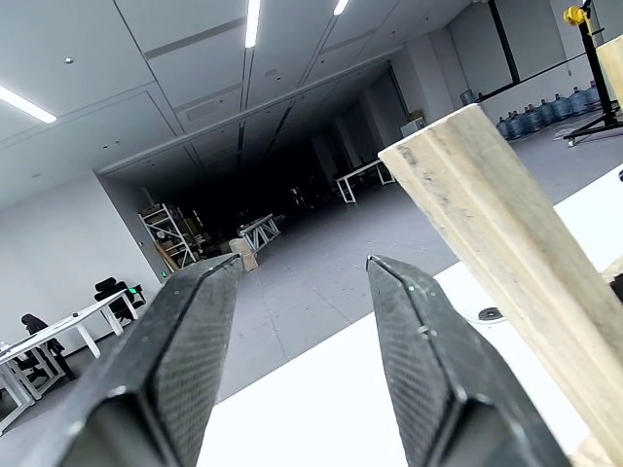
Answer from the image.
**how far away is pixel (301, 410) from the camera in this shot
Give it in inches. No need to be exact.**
The camera is 14 inches from pixel (301, 410).

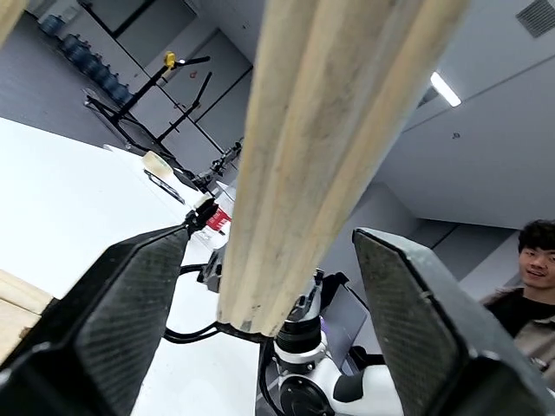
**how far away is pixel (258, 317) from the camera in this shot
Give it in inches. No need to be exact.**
The camera is 5 inches from pixel (258, 317).

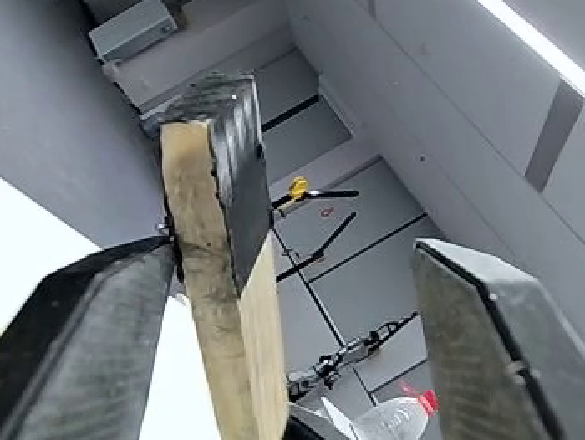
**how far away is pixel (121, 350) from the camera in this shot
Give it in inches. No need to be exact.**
The camera is 3 inches from pixel (121, 350).

